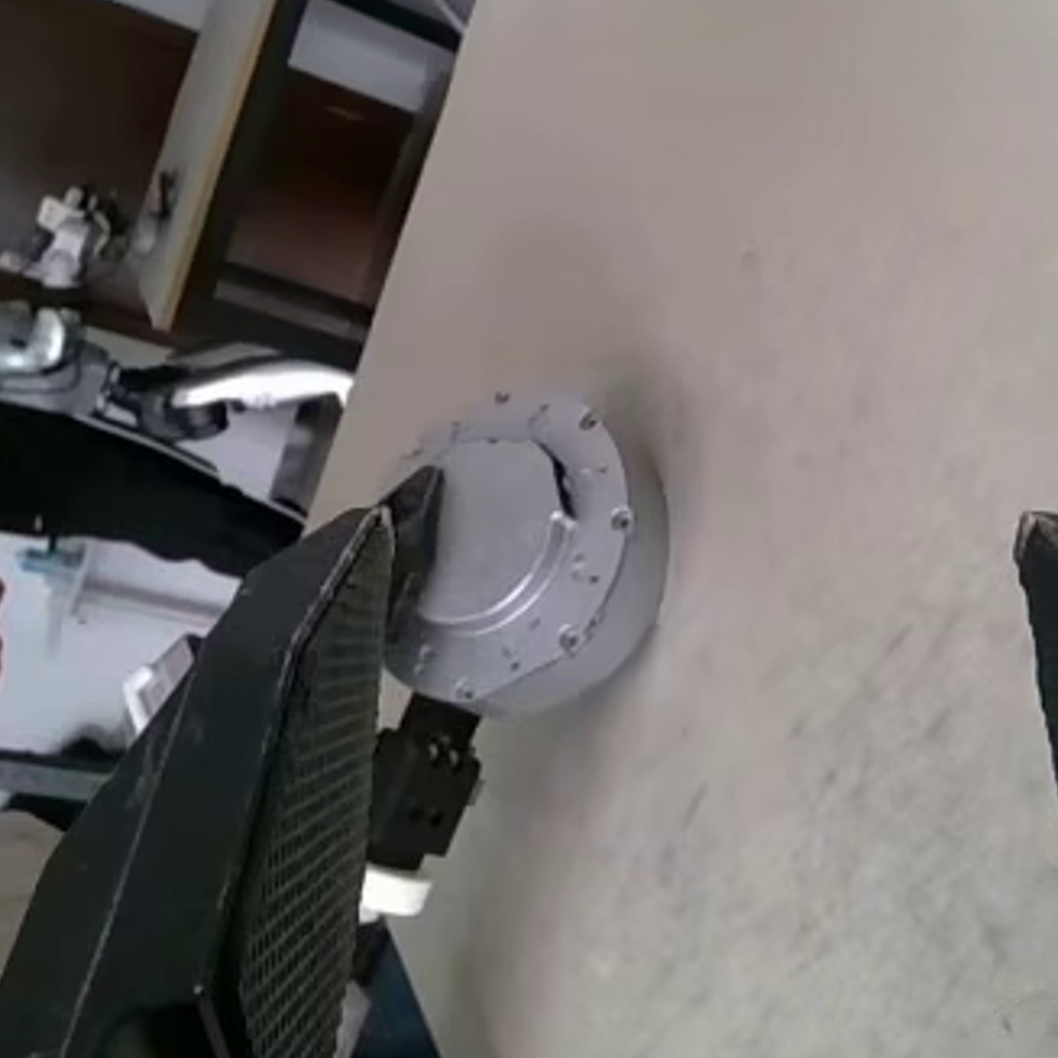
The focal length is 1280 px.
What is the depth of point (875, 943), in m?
0.250
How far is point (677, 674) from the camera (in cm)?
33.6
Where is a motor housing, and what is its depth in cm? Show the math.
Position in the image: (519, 554)
Edges: (516, 716), (547, 397)
Apparent span = √((547 - 516)² + (716 - 397)²) = 321 px
True span ≈ 9.3 cm
Distance from the camera = focal length × true span / apparent span = 1280 × 9.3 / 321 = 37.1 cm
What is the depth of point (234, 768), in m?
0.072
